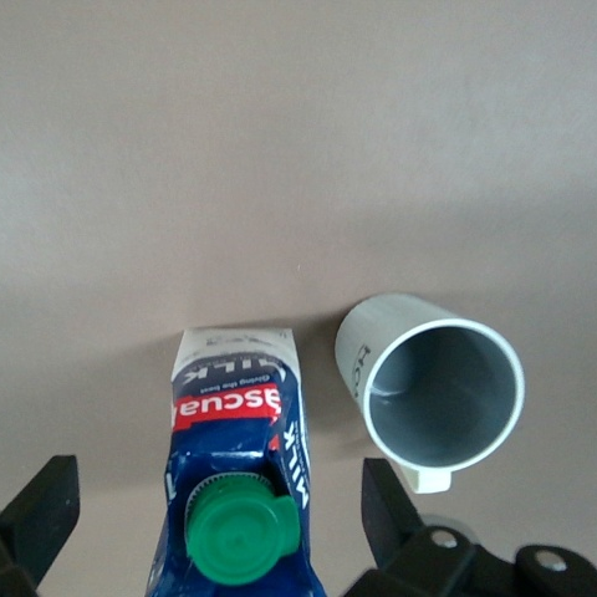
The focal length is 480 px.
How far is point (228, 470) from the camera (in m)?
0.154
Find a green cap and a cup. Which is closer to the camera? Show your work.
Green cap: pixel (241, 532), depth ≈ 14.4 cm
Cup: pixel (443, 388), depth ≈ 31.4 cm
Depths: 14.4 < 31.4
Closer: green cap
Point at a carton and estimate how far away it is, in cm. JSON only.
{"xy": [236, 435], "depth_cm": 15.8}
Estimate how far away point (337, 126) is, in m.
0.311
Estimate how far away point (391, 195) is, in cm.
32.0
